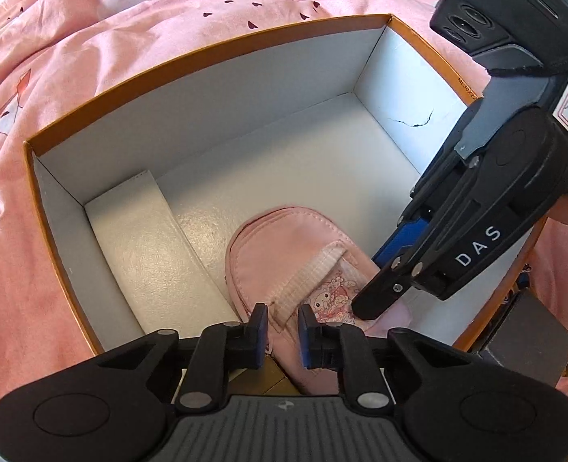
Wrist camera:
Q: Between the surface at 159,114 and the surface at 276,105, what's closest to the camera?
A: The surface at 159,114, it seems.
Q: Estimate the real-world distance between the surface at 159,114 and the surface at 335,210. Give it in inches.
A: I'd say 6.3 inches.
Q: Give me the range from the camera to the surface at 65,441. Give it in inches.
A: Approximately 1.4 inches.
Q: From where this photo was taken, how far away is the surface at 348,342? Give it in inches.
A: Approximately 3.6 inches.
Q: What depth does the camera see the surface at 251,140 at? Give it in inches.
A: I'd estimate 10.5 inches.
Q: Camera-to-surface at 335,210 range? Give it in inches.
A: Roughly 10.2 inches from the viewpoint.
